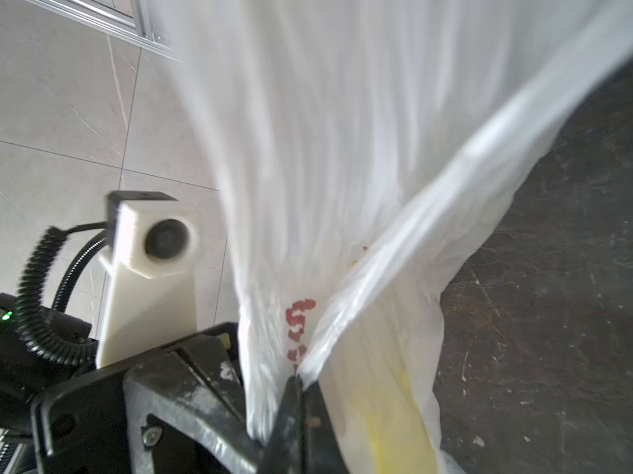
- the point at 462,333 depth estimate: 11.4 inches
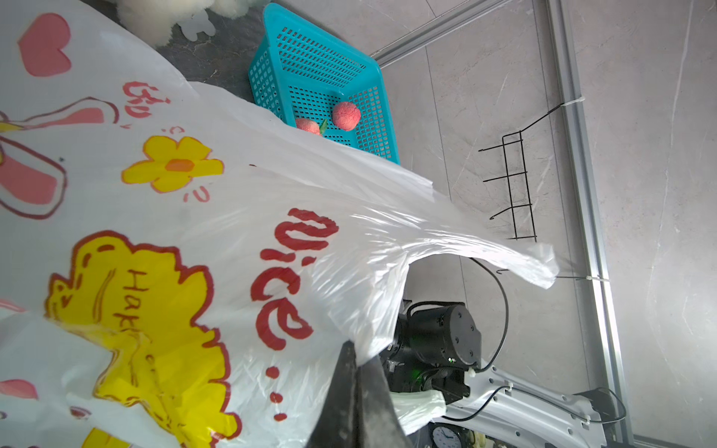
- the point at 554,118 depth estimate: 23.5 inches
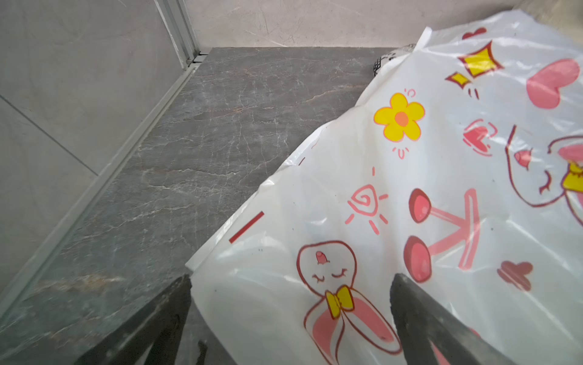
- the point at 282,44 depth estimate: 15.9 inches
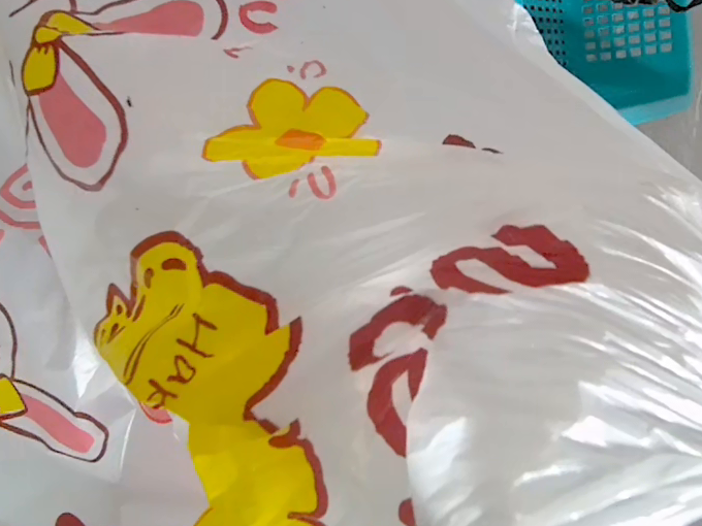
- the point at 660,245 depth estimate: 4.4 inches
